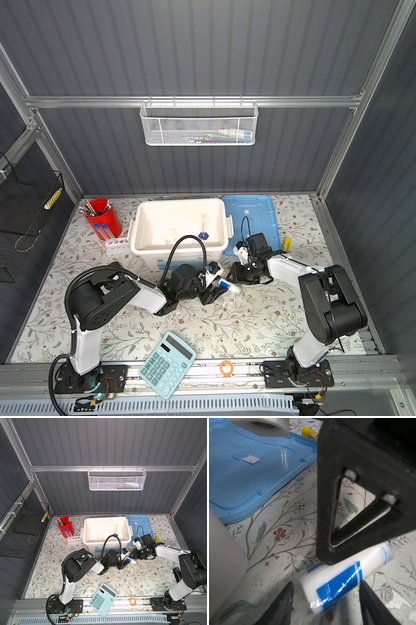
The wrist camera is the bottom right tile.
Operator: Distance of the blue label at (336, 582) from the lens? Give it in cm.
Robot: 9
